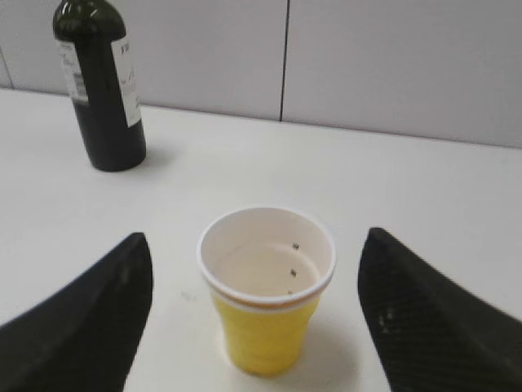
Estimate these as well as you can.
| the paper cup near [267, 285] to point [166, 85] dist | 34.0 centimetres |
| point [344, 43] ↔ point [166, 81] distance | 21.6 centimetres |
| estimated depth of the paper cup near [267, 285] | 23.4 centimetres |
